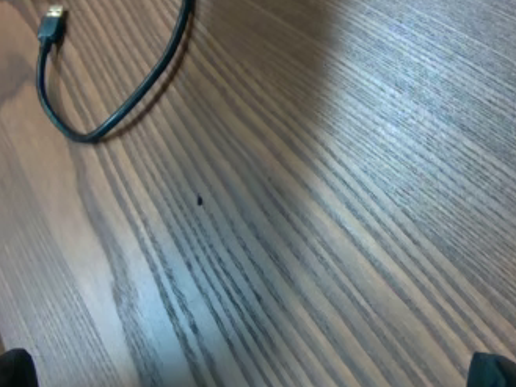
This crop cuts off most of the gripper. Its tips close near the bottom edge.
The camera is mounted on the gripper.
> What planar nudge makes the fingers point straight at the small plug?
Left: 14.9cm, up: 3.1cm.
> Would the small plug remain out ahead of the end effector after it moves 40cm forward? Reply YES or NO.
NO.
